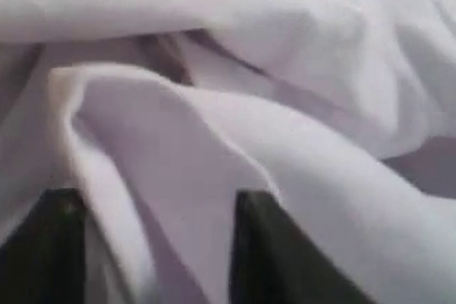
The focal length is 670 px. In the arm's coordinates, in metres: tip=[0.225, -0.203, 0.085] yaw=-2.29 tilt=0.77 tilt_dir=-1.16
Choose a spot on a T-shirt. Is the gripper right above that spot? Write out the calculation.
T-shirt: at (268, 36)
Spot straight below the gripper: (34, 257)
Gap right in the image ~ 0.046 m
Gap up in the image ~ 0.058 m
Image right, in the arm's axes = (cos(yaw), sin(yaw)) = (cos(-2.29), sin(-2.29)) = (-0.659, -0.752)
Image up, in the arm's axes = (-sin(yaw), cos(yaw)) = (0.752, -0.659)
Move = gap right * image right + gap up * image up = 0.046 * (-0.659, -0.752) + 0.058 * (0.752, -0.659) = (0.013, -0.073) m
Goal = tip + move = (0.225, -0.203) + (0.013, -0.073) = (0.238, -0.276) m
Distance to move = sqrt(0.013**2 + (-0.073)**2) = 0.074 m
Lined up (within 0.02 m)? 0.074 >= 0.02, so no
